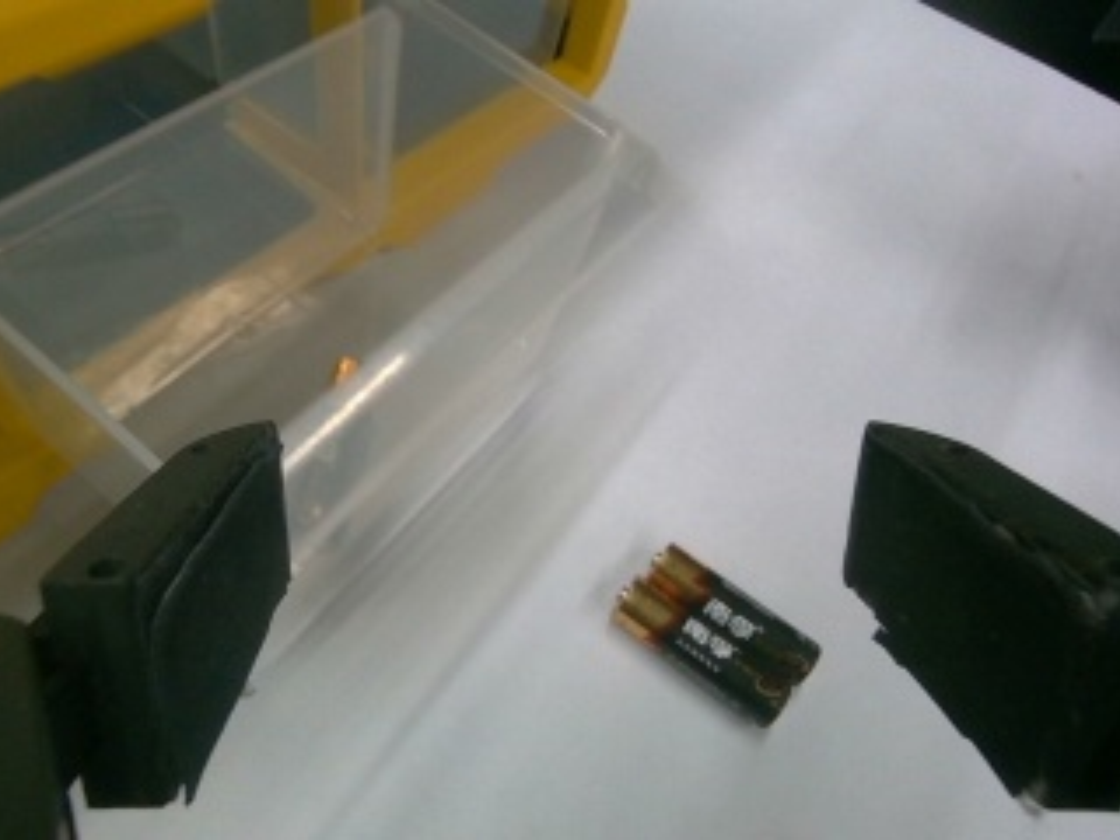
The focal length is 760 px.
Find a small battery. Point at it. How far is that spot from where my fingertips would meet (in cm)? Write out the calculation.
Where the fingertips would meet: at (554, 470), depth ~ 11.4 cm
Small battery: at (673, 631), depth ~ 20.4 cm
Ahead = object depth - fingertip depth = 20.4 - 11.4 = 9.0 cm
Right of the fingertips ~ 4.0 cm
Down from the fingertips ~ 4.9 cm
Straight-line distance = sqrt(ahead**2 + right**2 + down**2) = sqrt(9.0**2 + 4.0**2 + 4.9**2) = 11.0 cm
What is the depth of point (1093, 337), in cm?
30.8
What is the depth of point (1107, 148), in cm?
37.9
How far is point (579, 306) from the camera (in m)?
0.27
